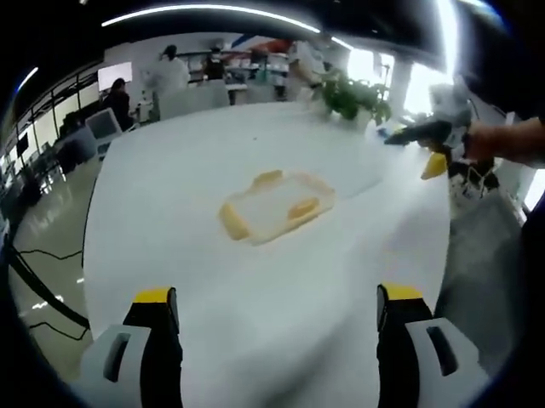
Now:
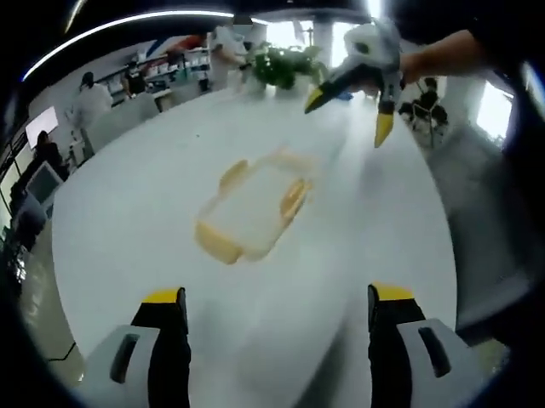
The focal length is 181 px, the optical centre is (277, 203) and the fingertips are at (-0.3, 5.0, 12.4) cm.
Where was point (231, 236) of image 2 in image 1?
[246, 221]
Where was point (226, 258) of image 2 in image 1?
[234, 235]
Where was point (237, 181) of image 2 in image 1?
[268, 184]
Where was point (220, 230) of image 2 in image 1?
[240, 215]
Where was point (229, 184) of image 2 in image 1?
[261, 183]
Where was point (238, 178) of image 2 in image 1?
[270, 181]
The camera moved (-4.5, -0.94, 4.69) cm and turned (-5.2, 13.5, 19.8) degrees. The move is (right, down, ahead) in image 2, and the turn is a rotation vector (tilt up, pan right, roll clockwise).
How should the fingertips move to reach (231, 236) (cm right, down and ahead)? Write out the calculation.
In image 1: (246, 221)
Lens distortion: too large to triangulate
Depth ≈ 20.4 cm
Right of the camera ≈ -5.5 cm
Down from the camera ≈ 3.9 cm
From the fingertips = (right, down, depth) − fingertips = (-5.5, 3.9, 20.4) − (-0.3, 5.0, 12.4) = (-5.2, -1.1, 8.0) cm
Is that point where the fingertips would close? no
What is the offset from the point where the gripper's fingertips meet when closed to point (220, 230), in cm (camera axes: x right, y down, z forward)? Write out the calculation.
In image 1: (240, 215)
Lens distortion: small
Corrected for the turn = (240, 215) rotated by (5.2, -13.5, -19.8) degrees = (198, 219)
Disparity in x = 198 − 220 = -22 px
Pixels from centre = 198 − 277 = -79 px
Depth = (focal length × move right − pixels from centre × move ahead) ÷ disparity = (181 × (-4.5) − (-79) × 4.69) ÷ (-22) = (-814.5 − (-370.51)) ÷ (-22) = -443.99 ÷ (-22) = 20.2 cm
Right of the camera ≈ -6.6 cm
Down from the camera ≈ 3.2 cm
From the fingertips = (right, down, depth) − fingertips = (-6.6, 3.2, 20.2) − (-0.3, 5.0, 12.4) = (-6.3, -1.8, 7.8) cm
Is that point where the fingertips would close? no
